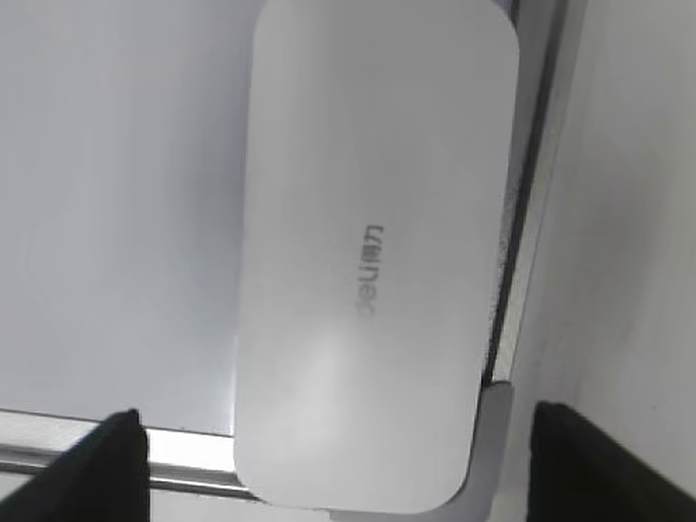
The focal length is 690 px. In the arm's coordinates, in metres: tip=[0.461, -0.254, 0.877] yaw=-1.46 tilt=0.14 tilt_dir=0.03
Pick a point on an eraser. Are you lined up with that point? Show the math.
Eraser: pixel (369, 253)
Where the gripper would land: (328, 316)
Error right in the image ≈ 0.012 m
Error up in the image ≈ 0.019 m
Image right, in the arm's axes = (cos(yaw), sin(yaw)) = (cos(-1.46), sin(-1.46)) = (0.111, -0.994)
Image up, in the arm's axes = (-sin(yaw), cos(yaw)) = (0.994, 0.111)
Move = error right · image right + error up · image up = 0.012 · (0.111, -0.994) + 0.019 · (0.994, 0.111) = (0.020, -0.010) m
Target = tip + move = (0.461, -0.254) + (0.020, -0.010) = (0.481, -0.264) m
Length of the move = √(0.020² + (-0.010)²) = 0.022 m
Lined up (within 0.02 m)? 0.022 ≥ 0.02, so no
